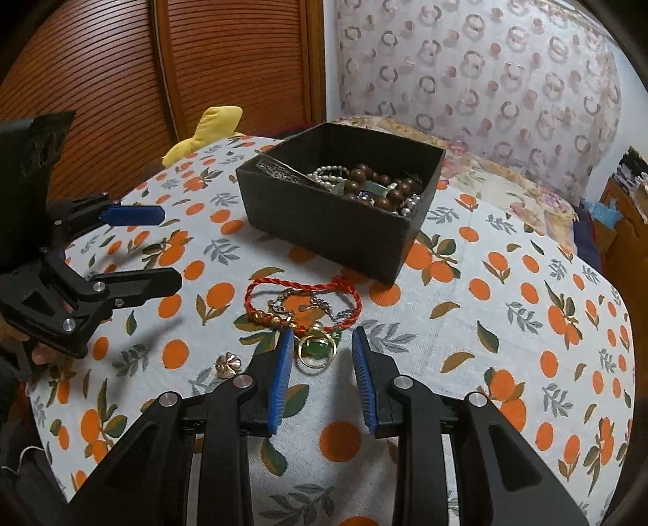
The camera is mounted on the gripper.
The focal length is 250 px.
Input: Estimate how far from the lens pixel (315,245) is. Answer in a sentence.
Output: The estimated depth of pixel (315,245) from the camera is 6.9 inches.
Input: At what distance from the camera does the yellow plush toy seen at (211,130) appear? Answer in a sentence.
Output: The yellow plush toy seen at (211,130) appears at a camera distance of 18.7 inches.
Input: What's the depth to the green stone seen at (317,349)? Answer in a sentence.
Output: The distance from the camera to the green stone seen at (317,349) is 5.2 inches.
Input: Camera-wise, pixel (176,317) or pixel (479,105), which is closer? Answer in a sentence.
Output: Of pixel (176,317) and pixel (479,105), nearest the camera position is pixel (176,317).
